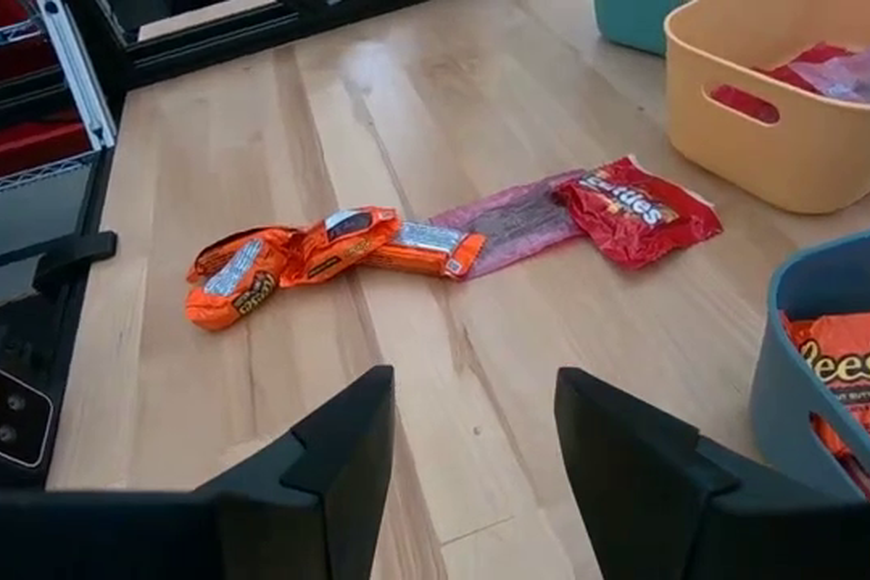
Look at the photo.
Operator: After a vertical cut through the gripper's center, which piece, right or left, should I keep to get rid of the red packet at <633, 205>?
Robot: Left.
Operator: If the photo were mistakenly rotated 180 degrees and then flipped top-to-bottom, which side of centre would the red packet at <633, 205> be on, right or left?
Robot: Left.
